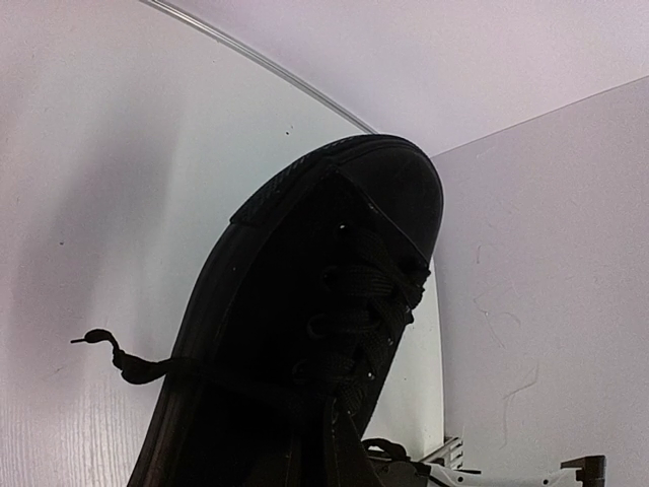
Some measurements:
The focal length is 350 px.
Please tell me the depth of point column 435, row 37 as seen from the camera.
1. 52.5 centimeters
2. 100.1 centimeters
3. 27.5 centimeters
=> 1.
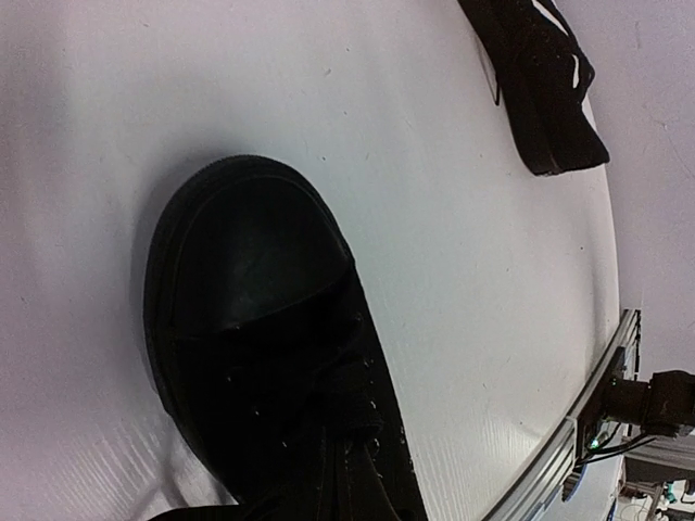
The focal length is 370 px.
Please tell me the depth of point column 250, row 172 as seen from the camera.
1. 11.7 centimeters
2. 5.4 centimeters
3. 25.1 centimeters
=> 1.
